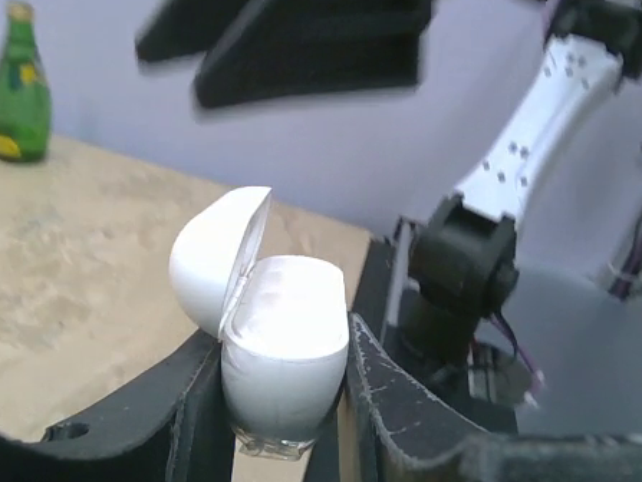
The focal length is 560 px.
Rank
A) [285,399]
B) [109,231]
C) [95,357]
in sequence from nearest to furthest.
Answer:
1. [285,399]
2. [95,357]
3. [109,231]

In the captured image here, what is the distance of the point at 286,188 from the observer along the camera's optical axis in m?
0.807

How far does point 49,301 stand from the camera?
48.1 cm

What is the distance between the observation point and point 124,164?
0.762 m

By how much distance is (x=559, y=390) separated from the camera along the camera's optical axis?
0.532 metres

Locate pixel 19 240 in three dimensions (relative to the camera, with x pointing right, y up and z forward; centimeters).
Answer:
(-29.9, 0.1, 55.0)

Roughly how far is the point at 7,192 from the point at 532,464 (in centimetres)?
69.7

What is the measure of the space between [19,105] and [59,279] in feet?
0.859

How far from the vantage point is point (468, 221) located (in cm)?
46.3

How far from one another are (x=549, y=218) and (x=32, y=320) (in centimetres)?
63.0

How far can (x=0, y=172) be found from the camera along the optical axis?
25.95 inches

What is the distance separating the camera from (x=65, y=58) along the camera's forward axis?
2.608 feet

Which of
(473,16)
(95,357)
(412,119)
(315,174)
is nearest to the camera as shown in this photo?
(95,357)

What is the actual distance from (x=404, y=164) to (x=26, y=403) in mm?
535

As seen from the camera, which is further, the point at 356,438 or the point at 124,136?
the point at 124,136

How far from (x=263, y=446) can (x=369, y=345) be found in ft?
0.098

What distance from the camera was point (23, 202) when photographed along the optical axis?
0.613 m

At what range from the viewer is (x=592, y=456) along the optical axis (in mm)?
33

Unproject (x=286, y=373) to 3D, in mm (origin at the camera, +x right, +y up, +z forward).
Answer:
(-6, -24, 100)

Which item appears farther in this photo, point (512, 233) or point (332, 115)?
point (332, 115)

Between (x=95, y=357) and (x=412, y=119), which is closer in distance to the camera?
(x=95, y=357)

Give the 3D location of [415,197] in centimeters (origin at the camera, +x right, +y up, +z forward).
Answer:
(13.1, 6.1, 77.5)

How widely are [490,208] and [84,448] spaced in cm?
42.9
